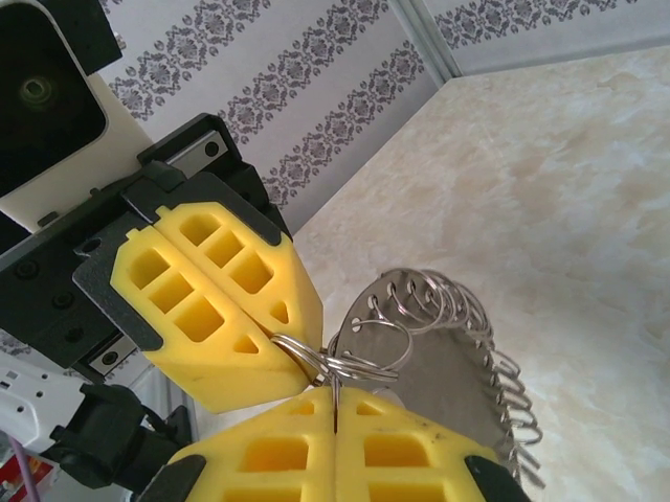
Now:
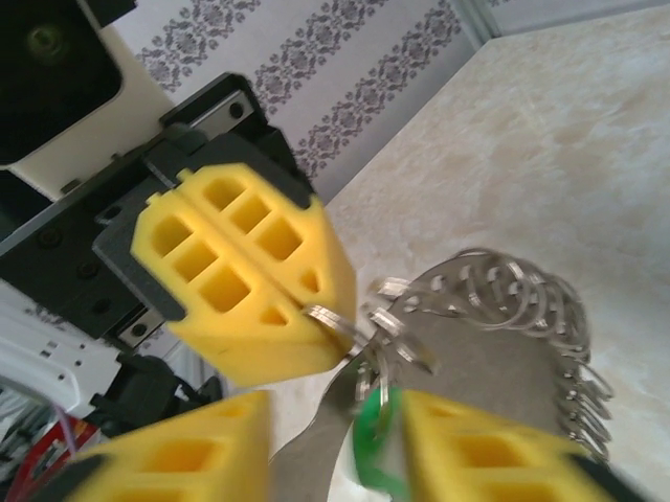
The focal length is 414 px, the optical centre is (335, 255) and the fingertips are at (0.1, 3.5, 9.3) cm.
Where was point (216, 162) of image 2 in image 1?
[192, 200]
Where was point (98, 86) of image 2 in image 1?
[79, 124]
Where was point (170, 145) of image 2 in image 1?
[148, 183]
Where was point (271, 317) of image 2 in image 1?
[243, 346]
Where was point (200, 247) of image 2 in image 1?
[177, 280]
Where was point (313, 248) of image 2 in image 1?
[283, 282]
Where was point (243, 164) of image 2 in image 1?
[218, 203]
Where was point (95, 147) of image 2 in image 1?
[75, 183]
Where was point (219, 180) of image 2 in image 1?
[195, 217]
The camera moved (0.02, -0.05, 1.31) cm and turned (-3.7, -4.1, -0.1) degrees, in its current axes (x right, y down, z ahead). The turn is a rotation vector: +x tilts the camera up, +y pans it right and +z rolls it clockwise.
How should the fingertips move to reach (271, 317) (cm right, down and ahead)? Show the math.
In image 1: (243, 346)
Lens distortion: small
Without the rotation = (243, 346) rotated by (3.7, 4.1, 0.1) degrees = (274, 317)
Disparity in x = 274 - 271 = 3 px, too small to triangulate
Depth: about 10.0 cm
Right of the camera = (x - centre x) * depth / focal length = (271 - 335) * 10.0 / 414 = -1.5 cm
Down from the camera = (y - centre y) * depth / focal length = (317 - 255) * 10.0 / 414 = 1.5 cm
Offset = (right, down, depth) - fingertips = (-1.5, 1.5, 10.0) - (0.1, 3.5, 9.3) = (-1.6, -2.0, 0.7) cm
Would the fingertips close on that exact spot? maybe
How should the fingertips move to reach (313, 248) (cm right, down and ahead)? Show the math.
In image 1: (283, 282)
Lens distortion: small
Without the rotation = (283, 282) rotated by (3.7, 4.1, 0.1) degrees = (313, 255)
Disparity in y = 255 - 248 = 7 px, too small to triangulate
Depth: about 10.5 cm
Right of the camera = (x - centre x) * depth / focal length = (313 - 335) * 10.5 / 414 = -0.6 cm
Down from the camera = (y - centre y) * depth / focal length = (248 - 255) * 10.5 / 414 = -0.2 cm
Offset = (right, down, depth) - fingertips = (-0.6, -0.2, 10.5) - (0.1, 3.5, 9.3) = (-0.7, -3.7, 1.2) cm
Would the fingertips close on that exact spot? no
